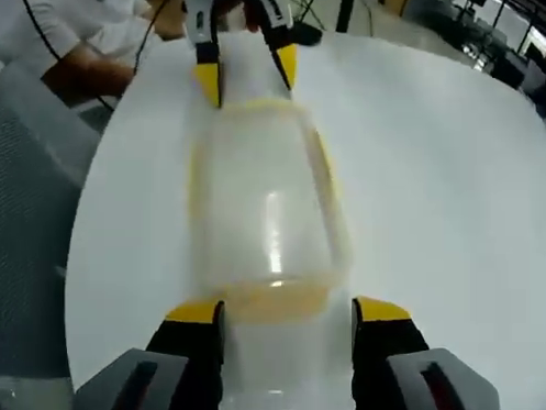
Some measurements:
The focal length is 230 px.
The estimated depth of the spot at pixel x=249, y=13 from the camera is 184 mm.
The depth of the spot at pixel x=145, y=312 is 142 mm.
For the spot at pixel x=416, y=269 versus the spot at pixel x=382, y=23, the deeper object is the spot at pixel x=382, y=23.
